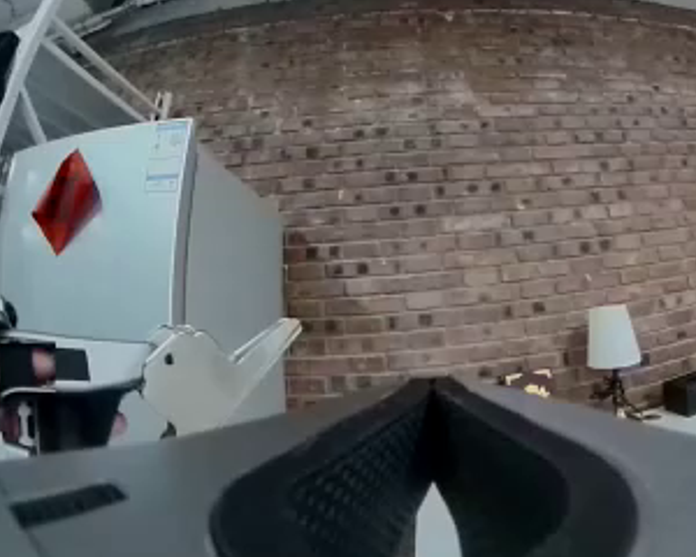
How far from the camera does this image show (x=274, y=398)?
38.61 inches

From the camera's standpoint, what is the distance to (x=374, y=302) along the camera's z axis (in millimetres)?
1100

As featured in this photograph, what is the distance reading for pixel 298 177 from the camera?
3.888ft

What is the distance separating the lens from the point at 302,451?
2.98 inches

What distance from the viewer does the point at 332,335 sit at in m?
1.115

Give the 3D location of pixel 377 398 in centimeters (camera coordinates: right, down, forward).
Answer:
(0.8, 3.5, 10.2)

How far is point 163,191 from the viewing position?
1.850 feet

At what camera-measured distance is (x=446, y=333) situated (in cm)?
105.1

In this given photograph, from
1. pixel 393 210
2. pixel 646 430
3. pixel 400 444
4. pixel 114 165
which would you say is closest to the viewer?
pixel 646 430

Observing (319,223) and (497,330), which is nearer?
(497,330)

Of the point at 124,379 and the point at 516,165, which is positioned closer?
the point at 124,379

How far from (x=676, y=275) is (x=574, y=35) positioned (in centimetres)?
107.6

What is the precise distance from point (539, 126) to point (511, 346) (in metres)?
0.782

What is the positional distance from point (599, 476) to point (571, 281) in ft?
3.751

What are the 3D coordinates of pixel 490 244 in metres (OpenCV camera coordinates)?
(0.449, -0.098, 1.044)

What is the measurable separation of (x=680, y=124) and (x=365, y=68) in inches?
52.62

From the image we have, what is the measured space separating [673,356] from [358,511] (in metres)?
1.371

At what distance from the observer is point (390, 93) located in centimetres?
115.2

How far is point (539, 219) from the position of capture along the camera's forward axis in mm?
1017

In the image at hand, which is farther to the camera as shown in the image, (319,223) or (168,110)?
(168,110)

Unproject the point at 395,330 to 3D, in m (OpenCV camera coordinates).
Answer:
(0.142, 0.162, 1.080)

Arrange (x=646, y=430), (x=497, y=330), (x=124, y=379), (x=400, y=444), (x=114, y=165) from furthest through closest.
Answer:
(x=497, y=330), (x=114, y=165), (x=124, y=379), (x=400, y=444), (x=646, y=430)

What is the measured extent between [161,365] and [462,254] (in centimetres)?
96.9
